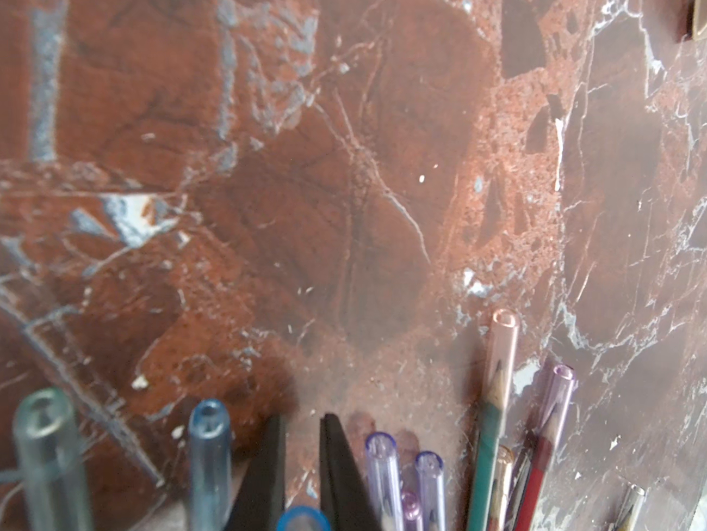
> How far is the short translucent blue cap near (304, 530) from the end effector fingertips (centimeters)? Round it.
3 centimeters
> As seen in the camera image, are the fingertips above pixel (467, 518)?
yes
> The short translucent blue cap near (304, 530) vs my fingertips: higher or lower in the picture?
lower
